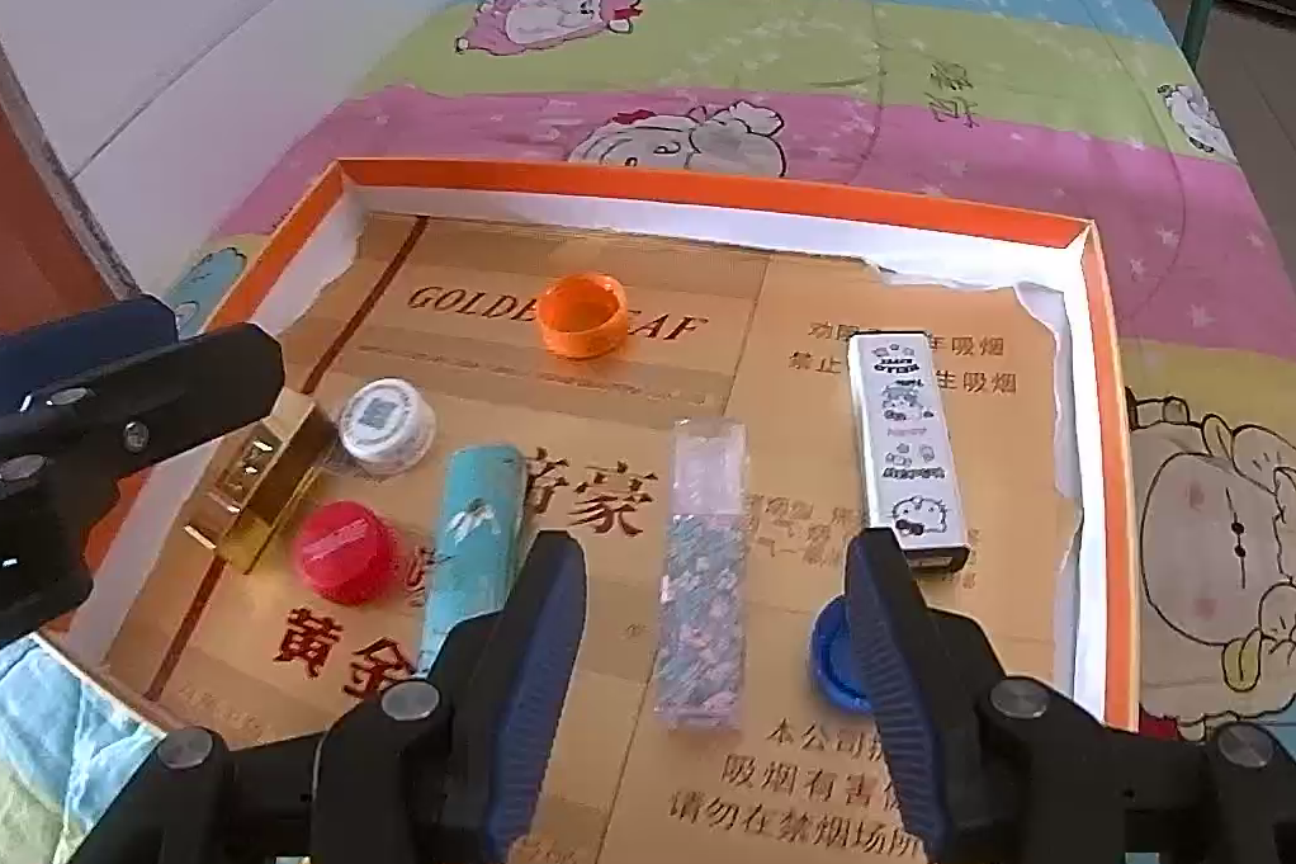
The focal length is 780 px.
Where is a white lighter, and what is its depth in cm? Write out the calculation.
Position in the image: (908, 453)
Opposite edges: (861, 457), (951, 445)
Apparent size = sqrt((951 - 861)^2 + (457 - 445)^2) = 91 px
Physical size ≈ 2.5 cm
Distance = focal length * physical size / apparent size = 780 * 2.5 / 91 = 21.4 cm
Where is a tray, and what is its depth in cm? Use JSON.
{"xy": [1098, 478], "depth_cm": 19.5}
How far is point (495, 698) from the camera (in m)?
0.080
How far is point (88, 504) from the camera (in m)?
0.085
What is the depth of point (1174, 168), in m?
0.312
